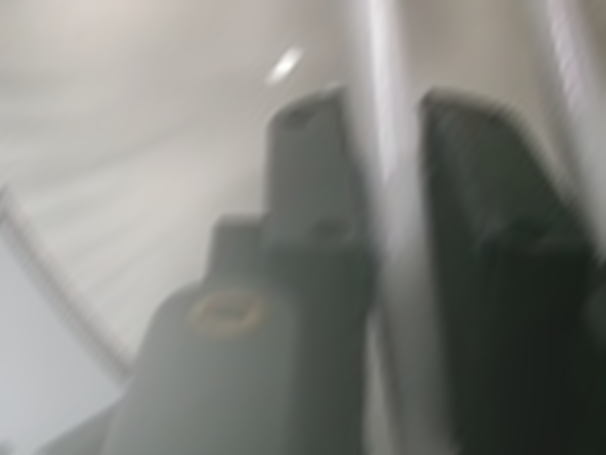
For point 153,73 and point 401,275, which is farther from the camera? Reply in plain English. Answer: I think point 153,73.
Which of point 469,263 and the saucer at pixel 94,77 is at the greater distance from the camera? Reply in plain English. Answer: The farther one is the saucer at pixel 94,77.
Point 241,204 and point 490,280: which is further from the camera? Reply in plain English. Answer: The farther one is point 241,204.
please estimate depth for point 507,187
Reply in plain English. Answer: I'd estimate 7.9 centimetres.
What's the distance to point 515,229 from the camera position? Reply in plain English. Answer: Point 515,229 sits about 7.5 centimetres away.
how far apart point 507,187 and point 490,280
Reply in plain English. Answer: Roughly 1.0 centimetres in a straight line.
